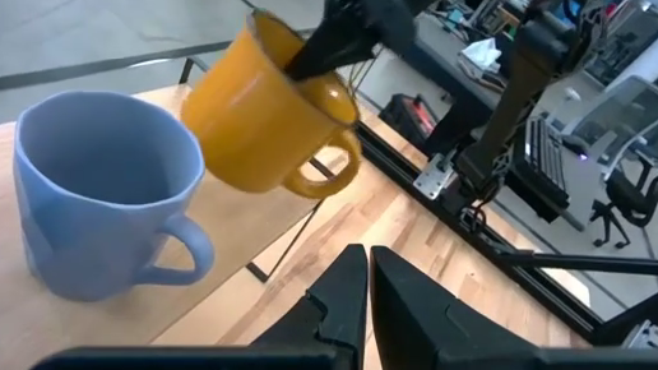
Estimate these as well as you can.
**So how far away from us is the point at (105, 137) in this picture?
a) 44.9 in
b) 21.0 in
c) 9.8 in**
c

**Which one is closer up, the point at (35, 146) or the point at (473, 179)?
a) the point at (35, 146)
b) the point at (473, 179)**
a

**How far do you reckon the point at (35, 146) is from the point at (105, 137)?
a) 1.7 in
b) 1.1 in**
a

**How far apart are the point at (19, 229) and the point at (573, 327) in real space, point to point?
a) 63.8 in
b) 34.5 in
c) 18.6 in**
b

